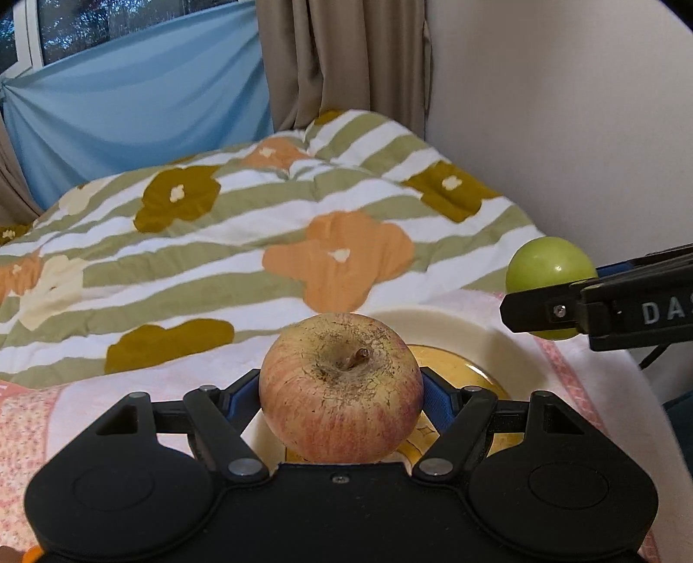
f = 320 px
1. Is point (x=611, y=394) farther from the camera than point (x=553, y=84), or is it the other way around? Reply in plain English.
Checking point (x=611, y=394) against point (x=553, y=84), the farther from the camera turns out to be point (x=553, y=84).
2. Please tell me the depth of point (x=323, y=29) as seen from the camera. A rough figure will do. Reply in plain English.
In camera coordinates, point (x=323, y=29) has a depth of 75 cm.
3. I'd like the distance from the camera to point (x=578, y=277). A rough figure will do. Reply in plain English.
Along the camera's viewing axis, point (x=578, y=277) is 12 cm out.
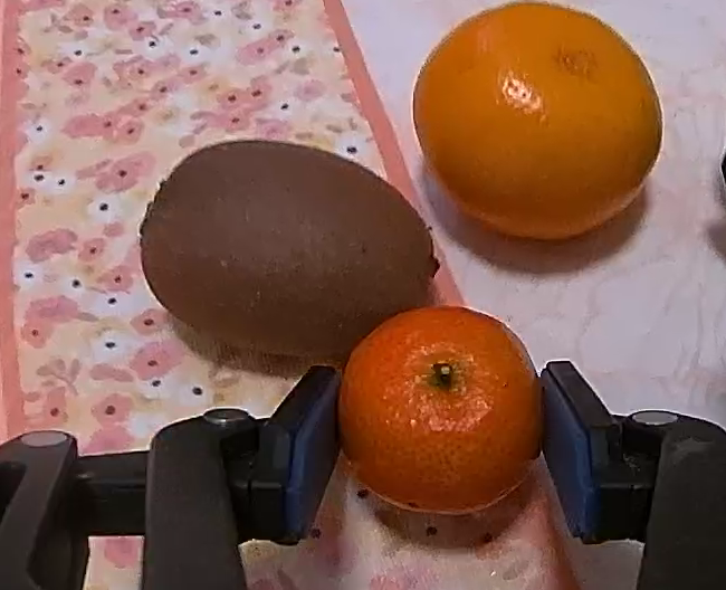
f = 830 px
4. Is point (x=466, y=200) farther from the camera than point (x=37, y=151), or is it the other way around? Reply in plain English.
Checking point (x=466, y=200) against point (x=37, y=151), the farther from the camera turns out to be point (x=37, y=151).
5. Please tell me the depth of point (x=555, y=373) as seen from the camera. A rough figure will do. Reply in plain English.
In camera coordinates, point (x=555, y=373) has a depth of 14 cm.
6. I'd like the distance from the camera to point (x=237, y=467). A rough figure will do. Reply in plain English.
Along the camera's viewing axis, point (x=237, y=467) is 11 cm out.
